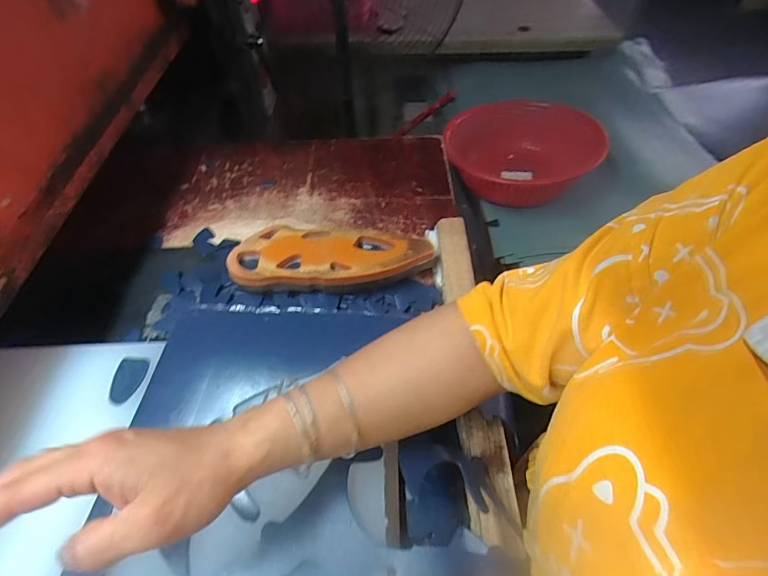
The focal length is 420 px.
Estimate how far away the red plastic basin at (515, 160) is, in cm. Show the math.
Opposite edges: (444, 148), (609, 148)
Real size ~ 39.6 cm
Size in the image = 609 - 444 = 165 px
Distance from the camera = focal length * real size / size in the image = 420 * 39.6 / 165 = 100.8 cm
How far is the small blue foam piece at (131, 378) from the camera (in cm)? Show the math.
Opposite edges: (138, 357), (114, 404)
Real size ~ 4.8 cm
Size in the image = sqrt((138 - 114)**2 + (404 - 357)**2) = 53 px
Distance from the camera = focal length * real size / size in the image = 420 * 4.8 / 53 = 38.0 cm
